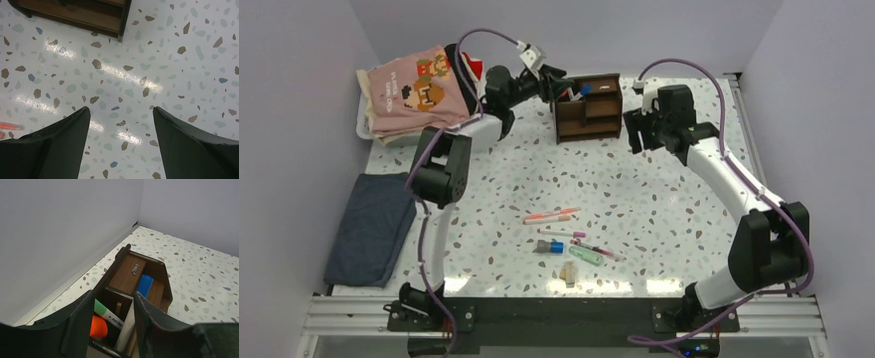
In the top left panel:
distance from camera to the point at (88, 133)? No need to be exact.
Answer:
297 mm from the camera.
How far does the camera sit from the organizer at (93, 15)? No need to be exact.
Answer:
Depth: 241 mm.
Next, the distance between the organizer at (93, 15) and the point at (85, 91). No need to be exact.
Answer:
It's about 137 mm.
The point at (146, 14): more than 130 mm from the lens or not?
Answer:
yep
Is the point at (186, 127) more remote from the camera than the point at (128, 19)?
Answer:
nope
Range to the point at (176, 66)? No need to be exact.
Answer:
That's 300 mm.
